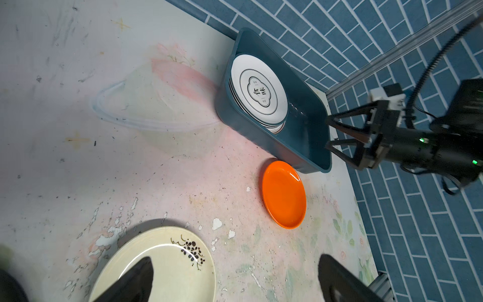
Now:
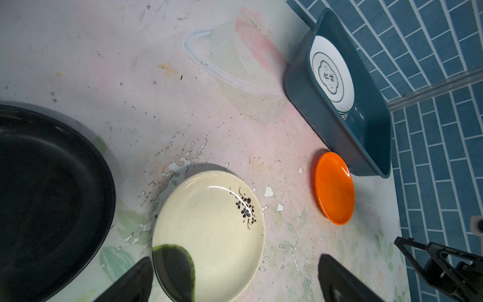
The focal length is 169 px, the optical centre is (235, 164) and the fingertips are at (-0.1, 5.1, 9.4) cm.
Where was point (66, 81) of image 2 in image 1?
out of view
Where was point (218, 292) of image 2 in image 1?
out of view
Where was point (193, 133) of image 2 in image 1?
[119, 197]
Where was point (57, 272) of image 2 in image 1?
out of view
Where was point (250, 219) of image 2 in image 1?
[199, 260]
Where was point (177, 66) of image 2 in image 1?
[87, 132]
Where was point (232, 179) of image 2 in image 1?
[170, 230]
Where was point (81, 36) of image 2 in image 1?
out of view
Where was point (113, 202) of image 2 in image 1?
out of view
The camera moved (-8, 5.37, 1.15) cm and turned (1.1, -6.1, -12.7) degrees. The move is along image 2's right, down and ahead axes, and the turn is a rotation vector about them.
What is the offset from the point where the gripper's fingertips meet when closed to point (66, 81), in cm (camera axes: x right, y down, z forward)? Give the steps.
Match in image 1: out of view, so can't triangulate
Estimated depth: about 17.3 cm
Right of the camera: about -17.2 cm
Down from the camera: about -8.0 cm
Offset = (right, down, depth) - fingertips = (-17.2, -8.0, 17.3) - (-0.1, 5.1, 9.4) = (-17.1, -13.1, 7.9) cm
Between the fingers? no
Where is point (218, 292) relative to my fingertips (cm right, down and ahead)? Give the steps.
Match in image 1: out of view, so can't triangulate
Estimated depth: about 20.7 cm
Right of the camera: about -1.9 cm
Down from the camera: about 14.4 cm
Offset = (right, down, depth) - fingertips = (-1.9, 14.4, 20.7) - (-0.1, 5.1, 9.4) = (-1.8, 9.3, 11.3) cm
Between the fingers? no
